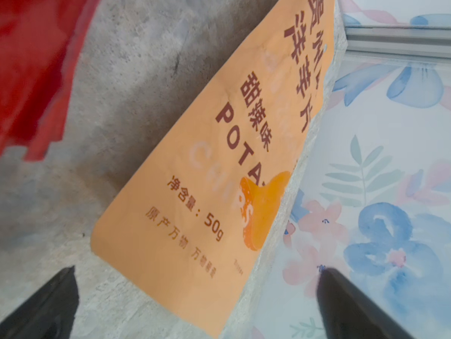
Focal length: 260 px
Would a 0.9 cm advance of the TCP along its approach vector fall short of the orange packet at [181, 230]?
Yep
If I want the fingers aimed exactly at the orange packet, how do I shift them without going forward (cm)? Just the number. Positive means left and down.
+1.0, -0.1
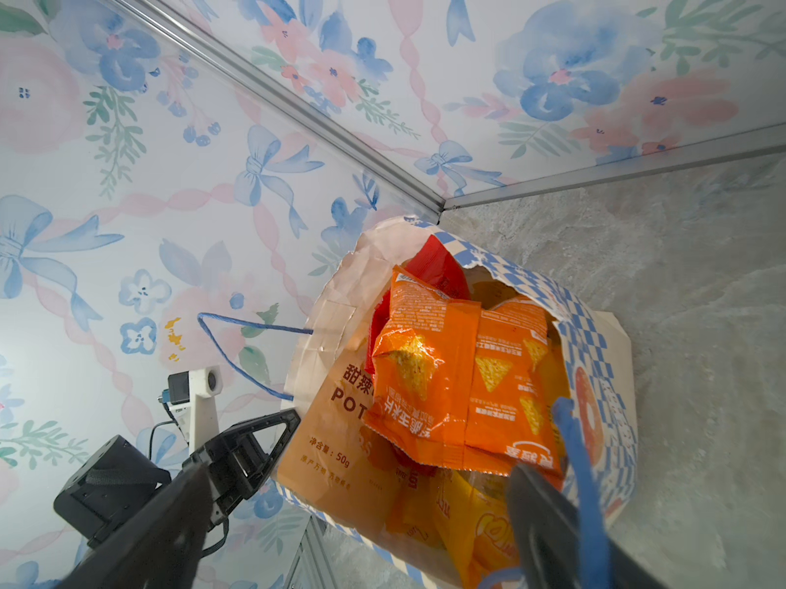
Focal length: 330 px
Would a 19 cm advance of the TCP along its approach vector fall short of the bag at [337, 342]?
Yep
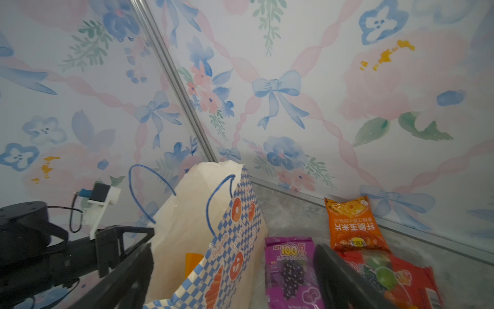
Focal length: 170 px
Would a 13 cm advance of the TCP along its approach vector fall short of the purple grape pack?
Yep
